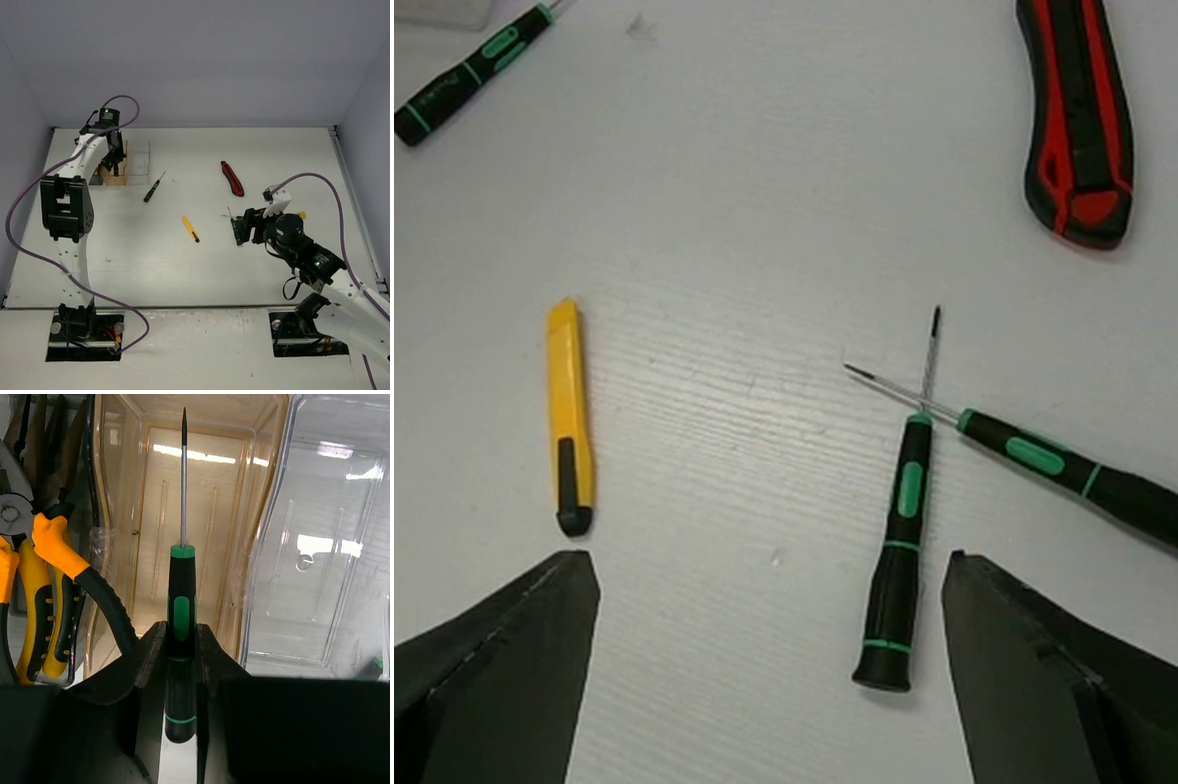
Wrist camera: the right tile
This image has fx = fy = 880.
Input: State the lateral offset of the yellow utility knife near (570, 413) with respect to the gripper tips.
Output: 8 cm to the left.
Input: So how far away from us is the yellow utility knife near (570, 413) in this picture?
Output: About 35 cm.
